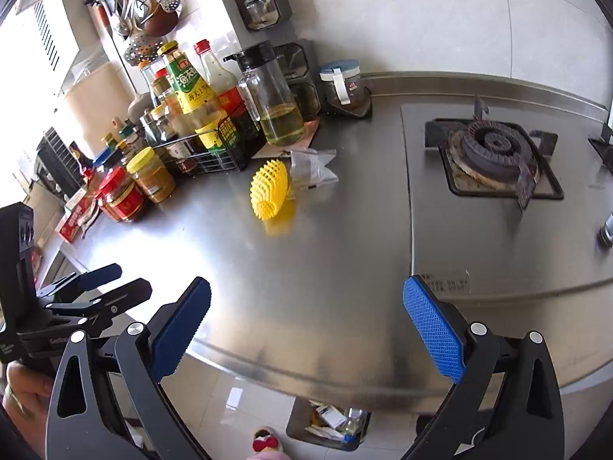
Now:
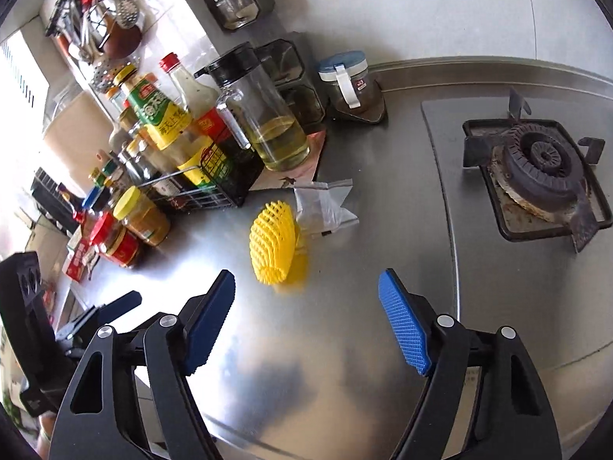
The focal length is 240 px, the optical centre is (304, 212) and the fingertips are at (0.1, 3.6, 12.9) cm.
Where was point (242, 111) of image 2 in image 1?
[257, 93]
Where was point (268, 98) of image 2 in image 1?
[278, 87]
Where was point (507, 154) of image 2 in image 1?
[462, 141]
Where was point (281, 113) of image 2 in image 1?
[286, 100]
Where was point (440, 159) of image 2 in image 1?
[409, 143]
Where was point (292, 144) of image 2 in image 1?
[292, 127]
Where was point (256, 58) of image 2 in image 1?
[273, 53]
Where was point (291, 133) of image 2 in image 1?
[292, 118]
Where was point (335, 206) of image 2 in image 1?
[321, 165]
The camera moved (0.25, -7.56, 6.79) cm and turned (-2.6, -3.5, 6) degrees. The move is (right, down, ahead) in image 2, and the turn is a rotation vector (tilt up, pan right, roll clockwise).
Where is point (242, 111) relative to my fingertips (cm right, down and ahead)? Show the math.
In image 1: (257, 93)
Lens distortion: too large to triangulate
Depth: about 28.2 cm
Right of the camera: about -8.0 cm
Down from the camera: about -13.1 cm
Offset = (right, down, depth) - fingertips = (-8.0, -13.1, 28.2) - (0.1, 3.6, 12.9) = (-8.1, -16.7, 15.3) cm
Would the fingertips close on that exact spot? no
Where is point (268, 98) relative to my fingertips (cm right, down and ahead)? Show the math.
In image 1: (278, 87)
Lens distortion: too large to triangulate
Depth: about 28.6 cm
Right of the camera: about -4.7 cm
Down from the camera: about -15.0 cm
Offset = (right, down, depth) - fingertips = (-4.7, -15.0, 28.6) - (0.1, 3.6, 12.9) = (-4.8, -18.6, 15.7) cm
Would the fingertips close on that exact spot? no
